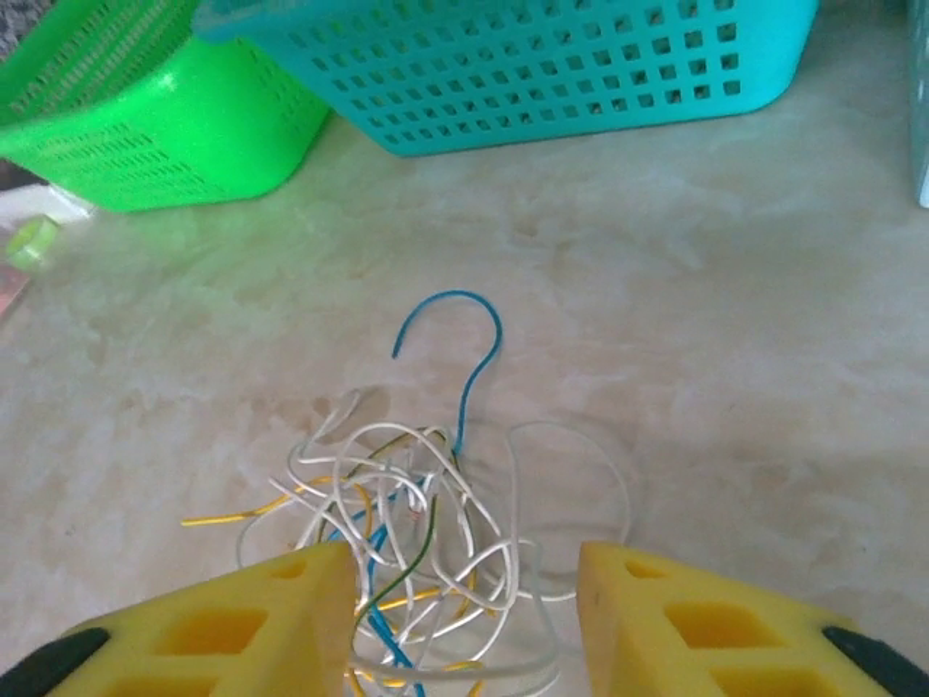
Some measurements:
**In a right-to-left scan of the image, is the green basket at pixel (137, 115) met before or after the midpoint?**
after

**To drop the green basket at pixel (137, 115) out of the shot soonest, which way should the camera pan, left or right?**
right

